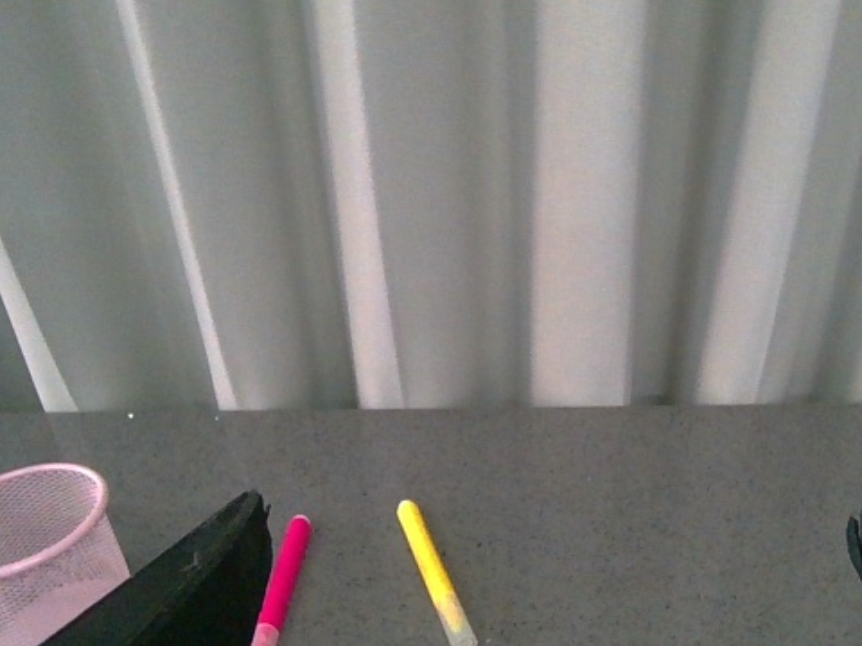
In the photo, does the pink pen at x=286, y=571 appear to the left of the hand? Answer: Yes.
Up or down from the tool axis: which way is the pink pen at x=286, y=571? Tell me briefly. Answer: Move down.
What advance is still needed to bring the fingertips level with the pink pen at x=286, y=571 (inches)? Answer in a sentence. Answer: Ignoring sideways offset, the pink pen at x=286, y=571 is ahead of the fingertips along the gripper's pointing direction by 10.1 in.
